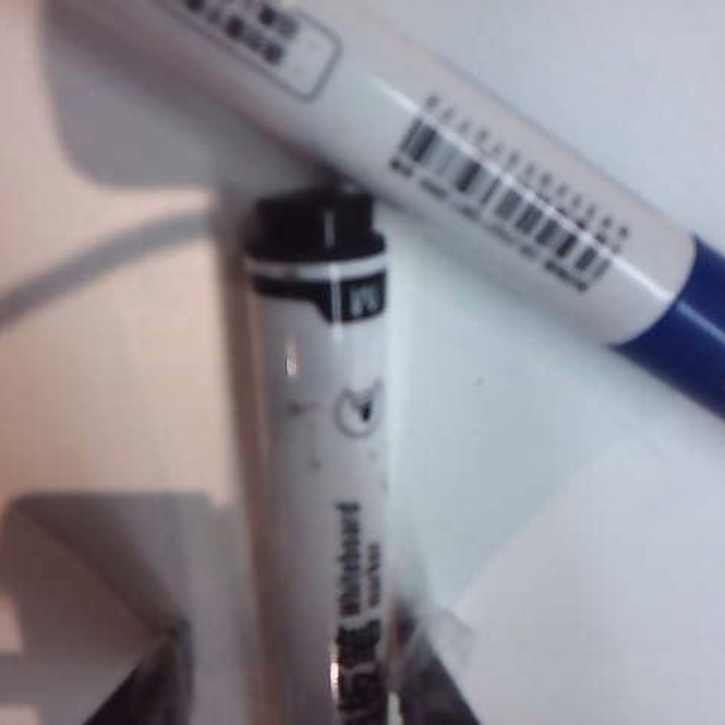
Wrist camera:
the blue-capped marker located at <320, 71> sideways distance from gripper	Right by 0.5 centimetres.
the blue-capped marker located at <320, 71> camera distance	6.3 centimetres.
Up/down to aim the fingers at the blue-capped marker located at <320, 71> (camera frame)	Up.
